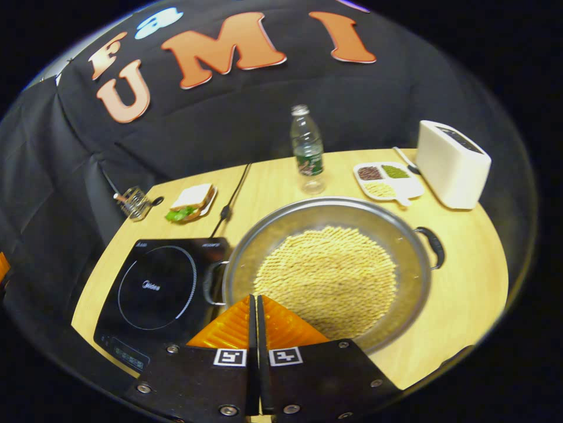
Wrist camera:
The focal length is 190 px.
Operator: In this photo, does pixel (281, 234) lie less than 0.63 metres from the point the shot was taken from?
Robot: Yes
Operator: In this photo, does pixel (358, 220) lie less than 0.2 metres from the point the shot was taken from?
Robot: No
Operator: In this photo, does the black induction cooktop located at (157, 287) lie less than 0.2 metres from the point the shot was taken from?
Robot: No
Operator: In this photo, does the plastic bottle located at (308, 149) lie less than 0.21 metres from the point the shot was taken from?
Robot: No
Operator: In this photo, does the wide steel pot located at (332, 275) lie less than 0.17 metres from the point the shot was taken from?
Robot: No
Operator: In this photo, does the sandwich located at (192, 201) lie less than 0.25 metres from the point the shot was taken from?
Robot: No
